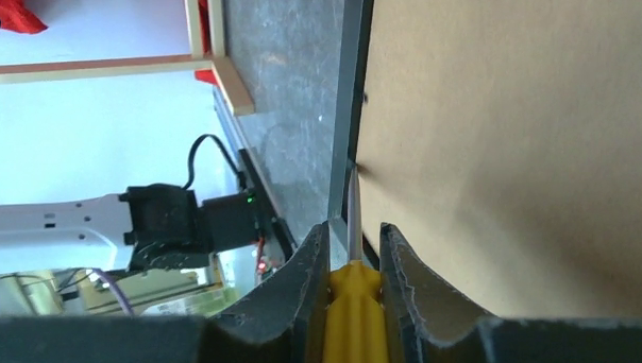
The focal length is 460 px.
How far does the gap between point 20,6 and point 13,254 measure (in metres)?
0.328

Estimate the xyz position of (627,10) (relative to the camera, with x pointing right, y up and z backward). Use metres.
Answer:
(0.060, 0.034, -0.084)

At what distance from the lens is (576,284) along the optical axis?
0.356 ft

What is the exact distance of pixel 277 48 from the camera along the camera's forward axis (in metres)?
0.385

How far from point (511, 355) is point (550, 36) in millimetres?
94

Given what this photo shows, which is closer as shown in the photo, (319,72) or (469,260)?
(469,260)

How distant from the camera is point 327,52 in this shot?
28.6 cm

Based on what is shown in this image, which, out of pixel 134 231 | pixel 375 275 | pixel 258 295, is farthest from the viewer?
pixel 134 231

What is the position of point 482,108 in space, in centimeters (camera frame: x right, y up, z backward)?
(4.7, 2.1, -13.1)

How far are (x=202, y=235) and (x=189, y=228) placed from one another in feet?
0.069

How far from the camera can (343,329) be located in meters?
0.103

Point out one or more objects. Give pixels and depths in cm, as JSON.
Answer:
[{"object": "screwdriver", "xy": [352, 350], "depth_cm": 9.6}]

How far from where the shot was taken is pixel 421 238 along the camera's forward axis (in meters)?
0.182

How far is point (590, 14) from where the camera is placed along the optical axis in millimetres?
92

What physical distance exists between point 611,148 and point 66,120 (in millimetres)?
782

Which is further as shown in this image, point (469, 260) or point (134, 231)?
point (134, 231)

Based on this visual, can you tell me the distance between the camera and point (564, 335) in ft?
0.103

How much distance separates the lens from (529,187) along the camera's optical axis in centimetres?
11.8
